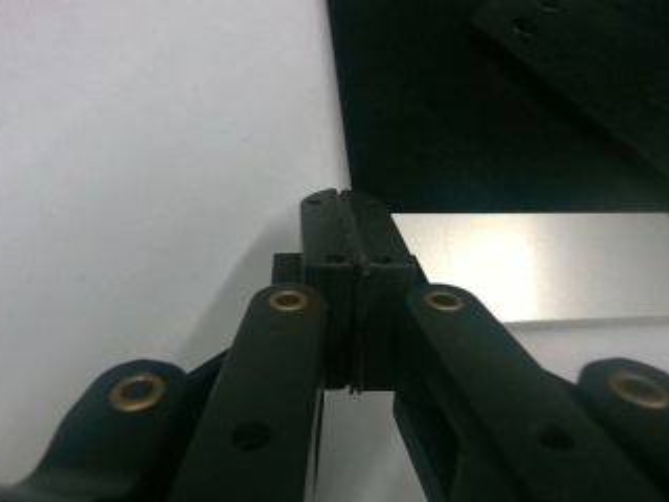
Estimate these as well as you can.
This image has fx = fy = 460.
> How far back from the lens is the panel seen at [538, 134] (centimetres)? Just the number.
13.1
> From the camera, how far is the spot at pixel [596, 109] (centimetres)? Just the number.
13.7
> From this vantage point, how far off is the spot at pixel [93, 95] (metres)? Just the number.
0.118
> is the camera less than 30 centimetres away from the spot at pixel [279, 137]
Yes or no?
yes
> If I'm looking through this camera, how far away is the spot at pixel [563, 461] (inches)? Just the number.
1.9
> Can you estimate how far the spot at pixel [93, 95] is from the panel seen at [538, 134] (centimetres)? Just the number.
12.3
